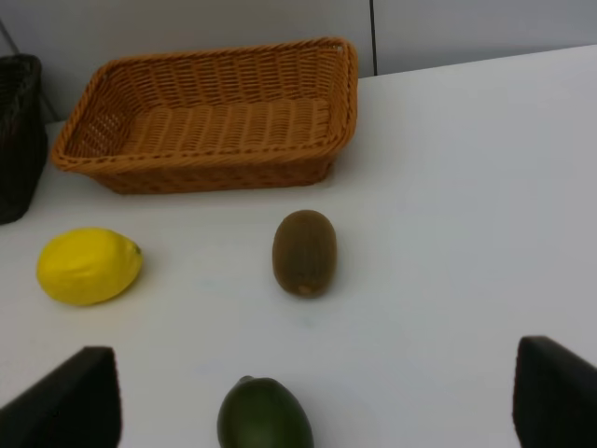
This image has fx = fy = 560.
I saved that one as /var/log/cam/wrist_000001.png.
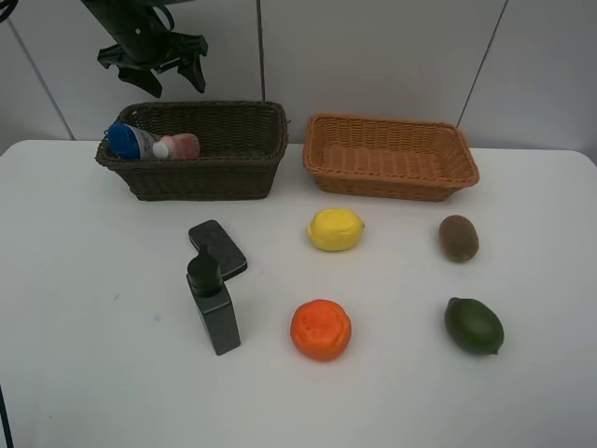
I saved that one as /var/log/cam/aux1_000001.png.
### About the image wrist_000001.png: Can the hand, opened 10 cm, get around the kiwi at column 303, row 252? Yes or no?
Yes

